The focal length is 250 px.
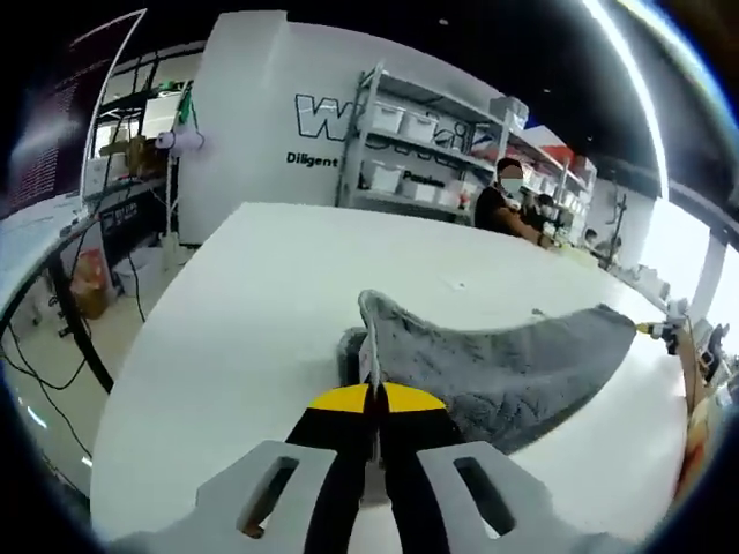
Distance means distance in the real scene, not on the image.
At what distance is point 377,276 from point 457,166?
2.958 metres

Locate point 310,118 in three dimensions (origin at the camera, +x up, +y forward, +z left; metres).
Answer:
(1.579, 2.018, 0.639)

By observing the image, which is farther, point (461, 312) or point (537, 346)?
point (461, 312)

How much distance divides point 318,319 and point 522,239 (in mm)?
1421

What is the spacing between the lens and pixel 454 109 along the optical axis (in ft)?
6.870

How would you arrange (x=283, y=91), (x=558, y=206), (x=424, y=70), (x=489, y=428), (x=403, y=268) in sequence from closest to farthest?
(x=489, y=428), (x=403, y=268), (x=283, y=91), (x=424, y=70), (x=558, y=206)

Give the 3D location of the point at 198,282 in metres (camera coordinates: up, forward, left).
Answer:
(-0.008, 0.282, 0.249)

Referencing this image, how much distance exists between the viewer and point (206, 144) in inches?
65.88

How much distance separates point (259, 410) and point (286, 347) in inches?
3.03

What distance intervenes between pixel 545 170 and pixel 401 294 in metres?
4.453

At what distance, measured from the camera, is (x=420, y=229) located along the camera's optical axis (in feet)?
2.686

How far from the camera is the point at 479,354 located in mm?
248

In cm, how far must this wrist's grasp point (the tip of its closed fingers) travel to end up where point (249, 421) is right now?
10.6

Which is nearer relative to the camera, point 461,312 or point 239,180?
point 461,312

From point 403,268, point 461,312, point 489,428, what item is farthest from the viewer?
point 403,268

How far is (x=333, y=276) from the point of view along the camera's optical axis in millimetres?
380

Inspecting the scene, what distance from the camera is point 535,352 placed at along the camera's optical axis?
262mm

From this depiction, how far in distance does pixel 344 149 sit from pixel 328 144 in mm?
177

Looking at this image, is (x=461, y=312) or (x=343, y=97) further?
(x=343, y=97)

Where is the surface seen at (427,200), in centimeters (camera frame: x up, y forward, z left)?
(74.8, 228.5, -52.6)

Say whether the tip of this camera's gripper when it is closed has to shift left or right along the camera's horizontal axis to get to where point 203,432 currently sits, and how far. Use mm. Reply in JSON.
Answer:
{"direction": "left", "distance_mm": 120}

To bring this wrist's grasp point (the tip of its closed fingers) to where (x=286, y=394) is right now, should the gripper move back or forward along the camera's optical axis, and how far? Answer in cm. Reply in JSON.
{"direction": "forward", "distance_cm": 4.9}

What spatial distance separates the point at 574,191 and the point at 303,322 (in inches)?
213.63

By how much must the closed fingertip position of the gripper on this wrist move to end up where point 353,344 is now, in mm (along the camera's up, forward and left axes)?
(-20, 123, 18)

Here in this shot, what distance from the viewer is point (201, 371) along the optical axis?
165 millimetres

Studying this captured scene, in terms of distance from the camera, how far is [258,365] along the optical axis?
0.192m

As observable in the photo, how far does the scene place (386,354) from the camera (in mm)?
217
